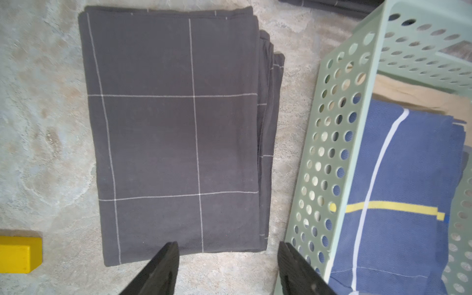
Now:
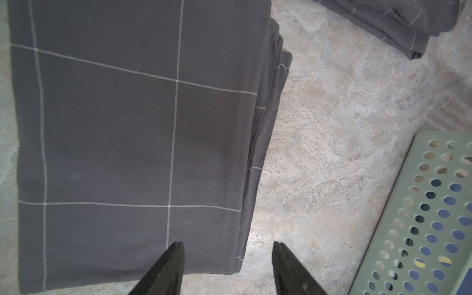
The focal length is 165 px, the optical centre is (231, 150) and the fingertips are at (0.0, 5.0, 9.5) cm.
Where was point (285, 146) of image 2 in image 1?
[292, 133]
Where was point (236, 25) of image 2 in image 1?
[232, 45]
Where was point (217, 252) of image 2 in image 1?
[243, 231]
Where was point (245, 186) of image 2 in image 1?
[258, 171]
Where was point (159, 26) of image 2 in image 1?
[176, 59]
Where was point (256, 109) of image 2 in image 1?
[259, 106]
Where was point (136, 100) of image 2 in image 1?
[167, 116]
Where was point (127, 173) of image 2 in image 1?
[166, 171]
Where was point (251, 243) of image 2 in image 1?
[273, 224]
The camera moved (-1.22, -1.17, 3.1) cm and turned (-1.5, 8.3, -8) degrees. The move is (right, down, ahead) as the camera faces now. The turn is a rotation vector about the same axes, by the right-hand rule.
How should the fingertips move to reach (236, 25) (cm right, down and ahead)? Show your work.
In image 1: (232, 45)
Lens distortion: small, but non-square pixels can throw off triangulation
Depth: about 12.4 cm
Right of the camera: about 0.4 cm
Down from the camera: about -8.8 cm
From the fingertips = (right, down, depth) - fingertips = (0.4, -8.8, 12.4) - (0.0, 5.0, 9.5) = (0.4, -13.8, 2.9) cm
Would closing now pinch that exact spot? no
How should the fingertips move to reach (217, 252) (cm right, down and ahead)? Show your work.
In image 1: (243, 231)
Lens distortion: small
Without the rotation = (243, 231) rotated by (1.5, -8.3, 8) degrees = (208, 225)
Disparity in y = 225 - 252 = -27 px
Pixels from centre = 225 - 150 = 75 px
Depth = (focal length * move down - pixels from centre * move ahead) / disparity = (165 * (-1.17) - 75 * 3.1) / (-27) = (-193.05 - 232.5) / (-27) = -425.55 / (-27) = 15.8 cm
Right of the camera: about -1.4 cm
Down from the camera: about 9.2 cm
From the fingertips = (right, down, depth) - fingertips = (-1.4, 9.2, 15.8) - (0.0, 5.0, 9.5) = (-1.4, 4.2, 6.3) cm
Would closing now pinch that exact spot? no
